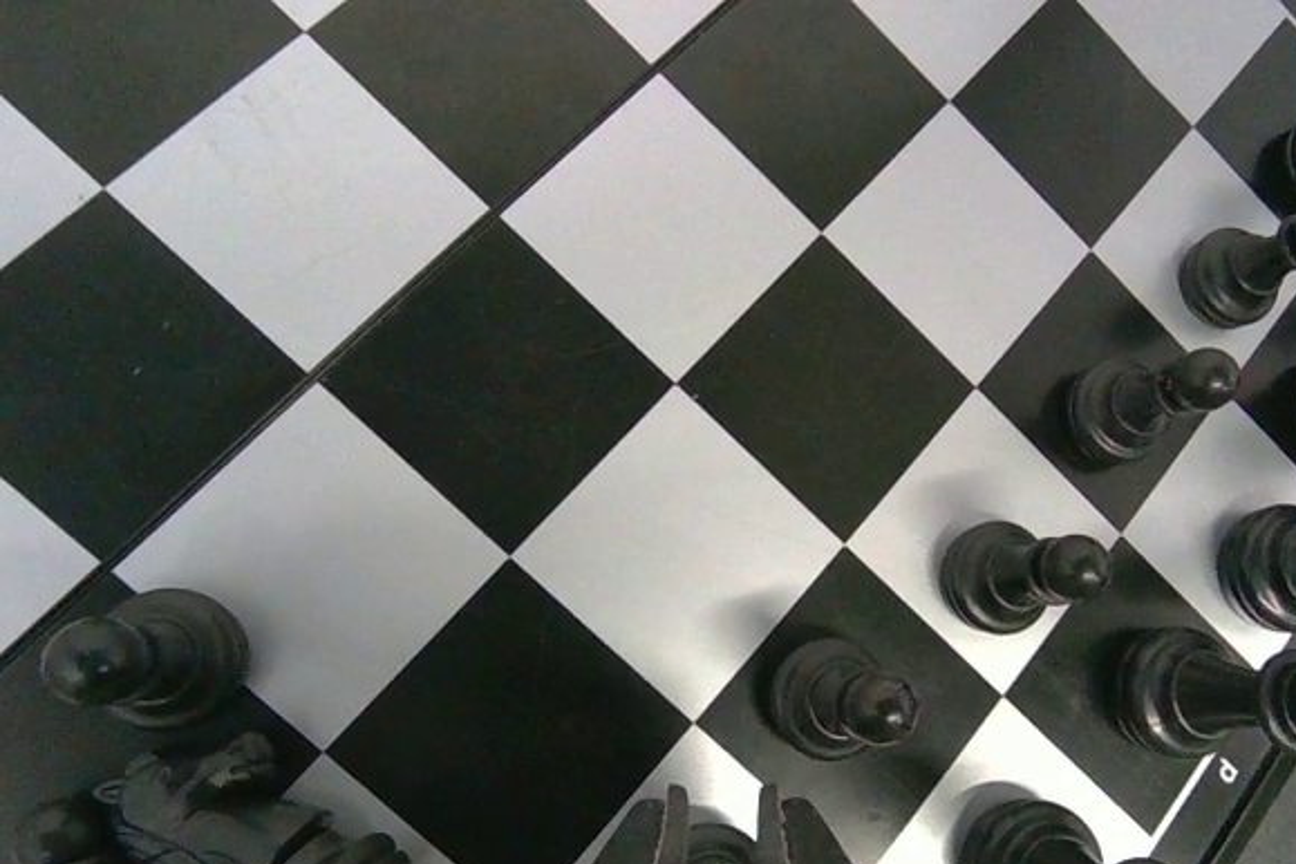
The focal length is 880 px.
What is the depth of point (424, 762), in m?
0.105
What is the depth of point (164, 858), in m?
0.091
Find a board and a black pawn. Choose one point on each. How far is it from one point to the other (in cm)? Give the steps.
Board: pixel (560, 357), depth: about 11.4 cm
Black pawn: pixel (162, 661), depth: about 8.8 cm
Gap in the image plane: about 5.1 cm
Depth gap = 11.4 - 8.8 = 2.6 cm
Total distance = sqrt(gap in the image plane^2 + depth gap^2) = sqrt(5.1^2 + 2.6^2) = 5.7 cm
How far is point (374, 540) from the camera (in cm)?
10.6
